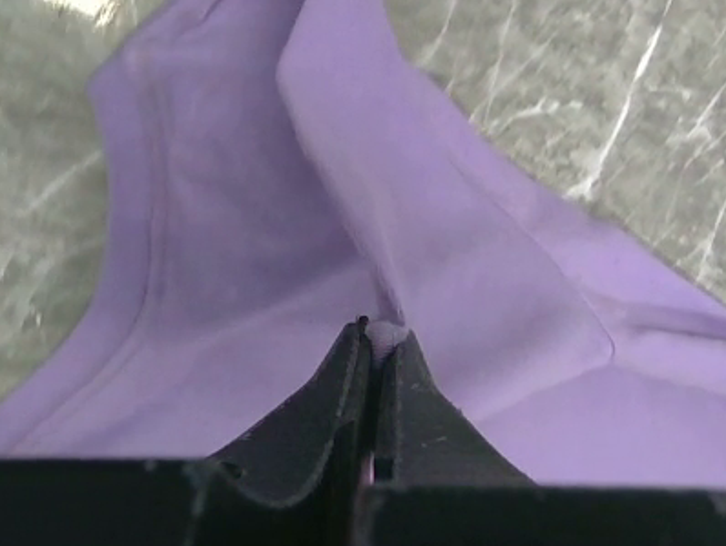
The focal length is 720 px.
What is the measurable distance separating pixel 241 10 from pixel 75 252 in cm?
11.9

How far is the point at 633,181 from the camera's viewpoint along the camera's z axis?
0.401 meters

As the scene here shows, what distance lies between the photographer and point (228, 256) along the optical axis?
0.311m

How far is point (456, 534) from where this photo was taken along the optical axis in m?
0.032

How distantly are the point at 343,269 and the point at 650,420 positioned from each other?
9.25 inches

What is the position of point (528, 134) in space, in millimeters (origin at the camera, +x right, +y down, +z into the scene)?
(86, -72, 365)

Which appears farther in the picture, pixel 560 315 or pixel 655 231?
pixel 655 231

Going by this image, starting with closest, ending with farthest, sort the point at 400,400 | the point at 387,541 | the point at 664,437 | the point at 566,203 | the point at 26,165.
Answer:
the point at 387,541 < the point at 400,400 < the point at 26,165 < the point at 566,203 < the point at 664,437

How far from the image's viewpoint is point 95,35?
0.278 m

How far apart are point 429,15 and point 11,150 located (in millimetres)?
186

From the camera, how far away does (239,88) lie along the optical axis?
0.292 meters

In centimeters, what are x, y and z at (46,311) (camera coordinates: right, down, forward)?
(-12.9, 1.6, 30.1)

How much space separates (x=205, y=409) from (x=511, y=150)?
196 mm

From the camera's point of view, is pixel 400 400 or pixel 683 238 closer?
pixel 400 400

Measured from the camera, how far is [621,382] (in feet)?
1.331

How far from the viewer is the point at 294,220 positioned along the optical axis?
1.018ft

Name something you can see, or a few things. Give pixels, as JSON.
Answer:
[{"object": "cloth", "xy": [380, 236]}]

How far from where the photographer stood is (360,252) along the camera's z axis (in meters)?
0.309
